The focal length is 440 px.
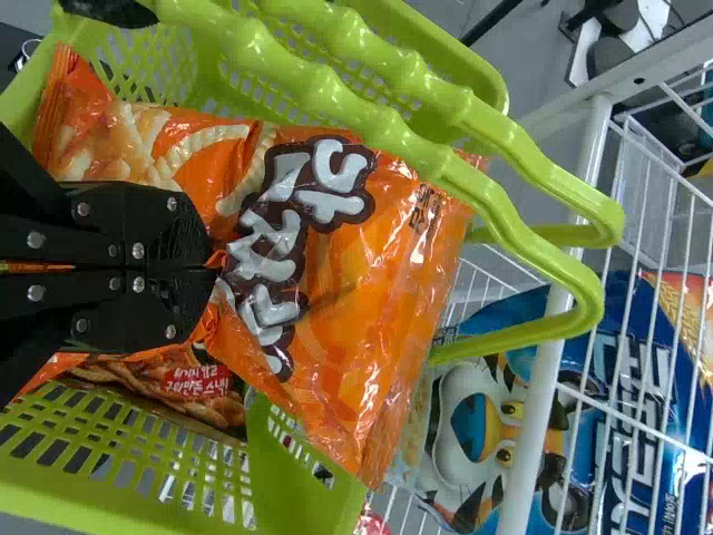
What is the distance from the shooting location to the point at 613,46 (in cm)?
192.4

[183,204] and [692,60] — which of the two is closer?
[183,204]

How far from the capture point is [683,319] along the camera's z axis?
330mm

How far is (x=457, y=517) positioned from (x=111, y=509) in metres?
0.287

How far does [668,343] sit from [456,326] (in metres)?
0.196

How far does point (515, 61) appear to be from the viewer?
167.8 cm

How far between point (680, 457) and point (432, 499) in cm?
20.4

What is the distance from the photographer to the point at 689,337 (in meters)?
0.326

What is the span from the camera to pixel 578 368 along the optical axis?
35.2cm

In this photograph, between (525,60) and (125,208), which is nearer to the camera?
(125,208)

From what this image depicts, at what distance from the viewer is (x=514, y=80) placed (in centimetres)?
166.4

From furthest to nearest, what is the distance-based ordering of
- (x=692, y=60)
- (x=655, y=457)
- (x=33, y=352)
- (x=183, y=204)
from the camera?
(x=655, y=457) > (x=692, y=60) > (x=183, y=204) > (x=33, y=352)

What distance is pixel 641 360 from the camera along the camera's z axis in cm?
32.7

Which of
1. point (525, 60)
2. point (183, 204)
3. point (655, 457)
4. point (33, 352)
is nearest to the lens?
point (33, 352)

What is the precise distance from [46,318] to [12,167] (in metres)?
0.035

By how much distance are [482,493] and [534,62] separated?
1.780 m

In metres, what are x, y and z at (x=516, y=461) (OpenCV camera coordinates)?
(0.074, 0.095, 0.209)

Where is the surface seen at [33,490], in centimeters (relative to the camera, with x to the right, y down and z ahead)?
(-14.9, 10.3, 19.8)

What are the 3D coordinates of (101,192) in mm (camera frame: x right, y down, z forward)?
(-67, -19, 113)

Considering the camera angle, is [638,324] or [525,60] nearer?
[638,324]

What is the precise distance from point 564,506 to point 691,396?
123 mm

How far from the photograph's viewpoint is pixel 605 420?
1.070 feet

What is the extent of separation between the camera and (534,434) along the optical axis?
0.687 ft
